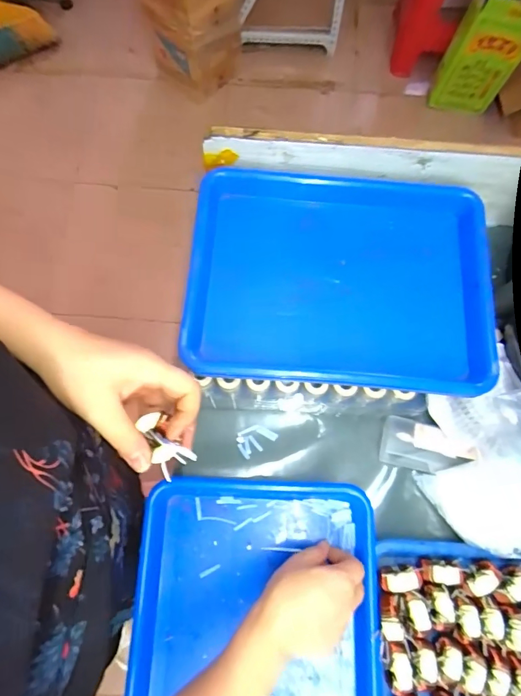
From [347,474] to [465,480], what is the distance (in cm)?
12.9

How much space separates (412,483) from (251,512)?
19.0 centimetres

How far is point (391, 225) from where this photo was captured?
48.6 centimetres

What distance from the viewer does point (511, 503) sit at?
0.449 m

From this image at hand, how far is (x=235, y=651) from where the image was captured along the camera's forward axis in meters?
0.330

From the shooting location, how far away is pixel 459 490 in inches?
18.35

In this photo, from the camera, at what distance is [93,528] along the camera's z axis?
0.333m

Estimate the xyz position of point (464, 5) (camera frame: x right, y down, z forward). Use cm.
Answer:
(63.1, -105.8, 128.0)

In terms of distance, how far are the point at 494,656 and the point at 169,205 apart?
4.594ft

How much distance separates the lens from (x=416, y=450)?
47.3 centimetres

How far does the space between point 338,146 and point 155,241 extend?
1118 millimetres

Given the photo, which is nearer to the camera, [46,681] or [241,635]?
[46,681]

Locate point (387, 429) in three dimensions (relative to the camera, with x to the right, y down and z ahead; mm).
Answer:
(148, 95, 482)

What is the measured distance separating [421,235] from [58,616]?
48.6 cm

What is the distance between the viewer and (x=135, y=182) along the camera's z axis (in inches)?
56.90

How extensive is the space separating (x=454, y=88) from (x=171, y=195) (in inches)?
38.93

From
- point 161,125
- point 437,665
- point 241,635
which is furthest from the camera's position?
point 161,125

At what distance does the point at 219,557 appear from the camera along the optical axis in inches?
18.11

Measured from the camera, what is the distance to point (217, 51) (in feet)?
4.329

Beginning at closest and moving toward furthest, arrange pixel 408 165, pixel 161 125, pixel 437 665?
pixel 437 665 < pixel 408 165 < pixel 161 125

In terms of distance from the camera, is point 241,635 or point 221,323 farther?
point 221,323

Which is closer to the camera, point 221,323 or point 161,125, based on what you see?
point 221,323

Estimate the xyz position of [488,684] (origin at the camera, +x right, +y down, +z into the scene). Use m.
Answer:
(0.218, 0.320, 0.395)
